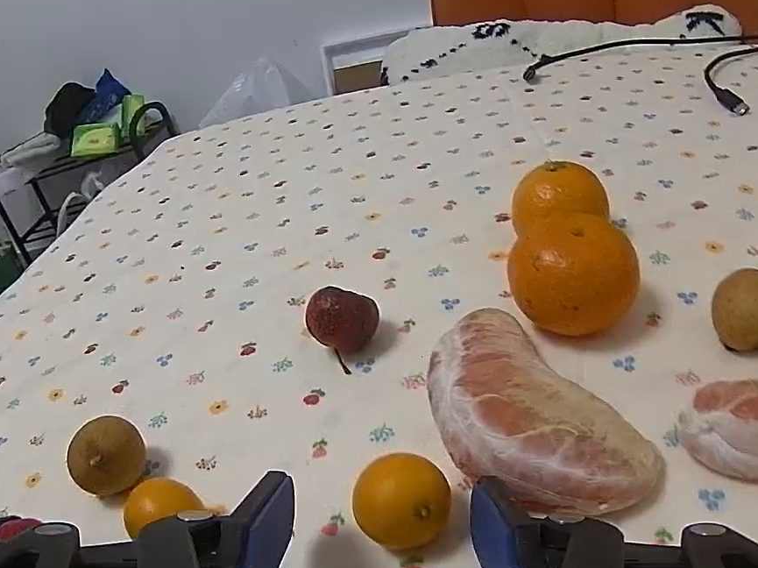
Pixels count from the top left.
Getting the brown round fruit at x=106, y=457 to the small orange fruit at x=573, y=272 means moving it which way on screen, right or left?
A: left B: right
B: right
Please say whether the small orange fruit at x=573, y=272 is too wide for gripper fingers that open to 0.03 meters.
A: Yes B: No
A: Yes
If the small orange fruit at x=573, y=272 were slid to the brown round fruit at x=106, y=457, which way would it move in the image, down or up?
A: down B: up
A: down
